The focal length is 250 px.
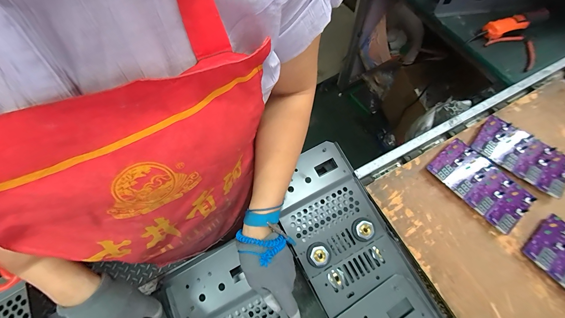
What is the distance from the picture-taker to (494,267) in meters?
0.484

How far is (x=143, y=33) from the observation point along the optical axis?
160 millimetres

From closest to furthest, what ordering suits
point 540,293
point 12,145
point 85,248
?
point 12,145 → point 85,248 → point 540,293

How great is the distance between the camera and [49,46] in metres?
0.151

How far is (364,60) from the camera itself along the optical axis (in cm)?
129.9

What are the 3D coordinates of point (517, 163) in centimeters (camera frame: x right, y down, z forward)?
(50.5, 0.9, 54.4)

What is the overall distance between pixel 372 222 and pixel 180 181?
0.326 meters

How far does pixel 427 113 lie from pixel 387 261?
467 mm

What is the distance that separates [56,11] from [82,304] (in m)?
0.312

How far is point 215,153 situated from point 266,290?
0.221 metres

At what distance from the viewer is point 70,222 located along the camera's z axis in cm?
21.2

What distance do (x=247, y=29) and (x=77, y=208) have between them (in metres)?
0.191

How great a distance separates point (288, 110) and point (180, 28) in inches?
7.29

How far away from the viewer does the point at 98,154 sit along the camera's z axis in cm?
18.4

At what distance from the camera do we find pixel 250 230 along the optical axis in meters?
0.344

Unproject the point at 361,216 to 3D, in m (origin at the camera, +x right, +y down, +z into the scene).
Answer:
(0.134, 0.097, 0.431)

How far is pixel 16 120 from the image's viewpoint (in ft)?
0.497

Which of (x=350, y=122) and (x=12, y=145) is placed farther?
(x=350, y=122)

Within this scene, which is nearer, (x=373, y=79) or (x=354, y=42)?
(x=354, y=42)

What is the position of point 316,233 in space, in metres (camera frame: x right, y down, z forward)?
(0.058, 0.125, 0.425)

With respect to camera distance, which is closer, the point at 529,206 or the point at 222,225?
the point at 222,225

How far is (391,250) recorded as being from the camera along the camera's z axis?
41.7 cm

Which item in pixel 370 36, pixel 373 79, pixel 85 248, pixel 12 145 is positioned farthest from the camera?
pixel 373 79
